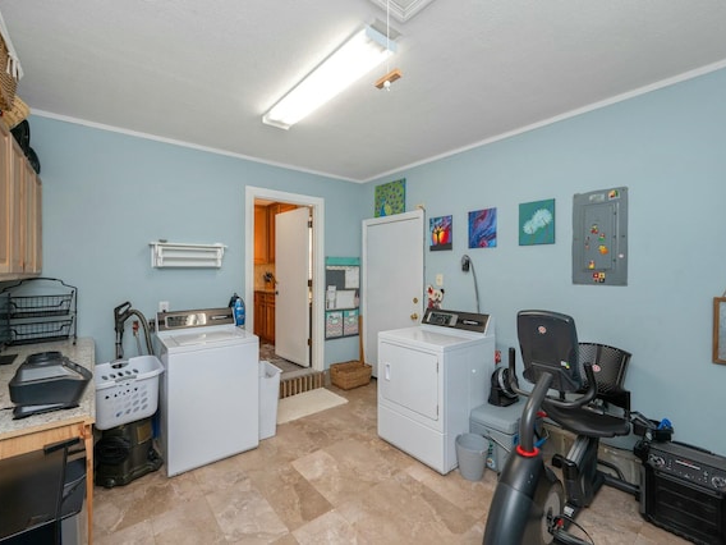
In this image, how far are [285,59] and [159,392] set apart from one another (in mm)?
2297

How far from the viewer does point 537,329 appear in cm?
179

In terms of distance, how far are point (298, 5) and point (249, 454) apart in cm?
279

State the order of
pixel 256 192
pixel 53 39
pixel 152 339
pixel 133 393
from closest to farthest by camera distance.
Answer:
1. pixel 53 39
2. pixel 133 393
3. pixel 152 339
4. pixel 256 192

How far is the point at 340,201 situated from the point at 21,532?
12.1ft

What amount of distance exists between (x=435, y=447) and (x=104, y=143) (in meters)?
3.42

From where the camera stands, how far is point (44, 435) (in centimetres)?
120

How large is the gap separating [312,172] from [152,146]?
161cm

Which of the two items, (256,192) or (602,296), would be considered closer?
(602,296)

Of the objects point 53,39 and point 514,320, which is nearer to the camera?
point 53,39

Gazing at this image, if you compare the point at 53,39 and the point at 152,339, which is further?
the point at 152,339

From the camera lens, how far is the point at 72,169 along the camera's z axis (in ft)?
8.13

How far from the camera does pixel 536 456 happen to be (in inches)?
53.7

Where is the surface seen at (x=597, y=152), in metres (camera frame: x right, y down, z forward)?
(1.63, -0.83, 2.41)

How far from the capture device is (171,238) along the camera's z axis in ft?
9.58

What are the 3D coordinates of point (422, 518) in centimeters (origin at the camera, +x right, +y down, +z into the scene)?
(33, 138, 190)

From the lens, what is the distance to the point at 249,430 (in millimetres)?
2507

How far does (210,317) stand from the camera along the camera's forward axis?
292 cm

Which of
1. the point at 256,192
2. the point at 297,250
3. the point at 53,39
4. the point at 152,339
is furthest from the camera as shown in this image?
the point at 297,250

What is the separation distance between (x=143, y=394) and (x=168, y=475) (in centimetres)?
58

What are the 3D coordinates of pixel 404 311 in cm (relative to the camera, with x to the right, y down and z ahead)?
(45, 43, 376)

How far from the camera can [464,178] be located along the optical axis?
322 cm

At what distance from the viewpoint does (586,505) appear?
2.02 m
